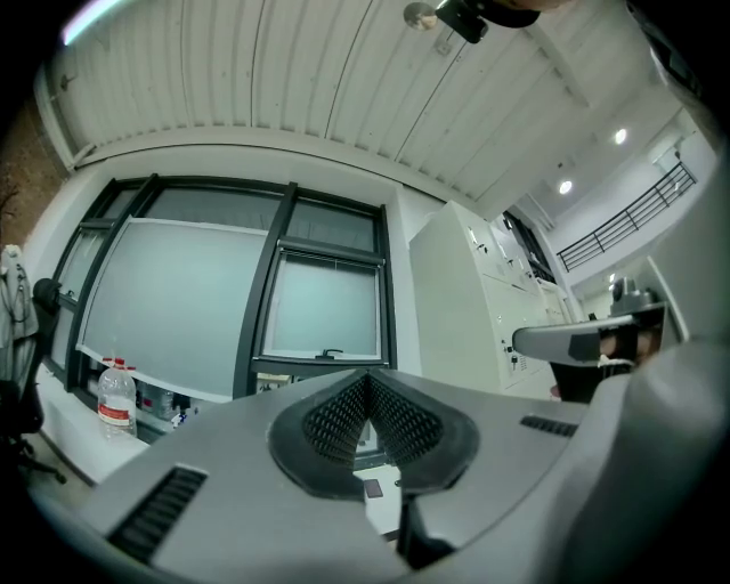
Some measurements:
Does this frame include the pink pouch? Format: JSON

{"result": false}

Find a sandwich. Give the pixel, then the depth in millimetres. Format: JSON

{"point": null, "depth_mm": null}

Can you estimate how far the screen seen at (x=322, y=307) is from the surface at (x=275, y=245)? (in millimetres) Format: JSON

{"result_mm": 538}

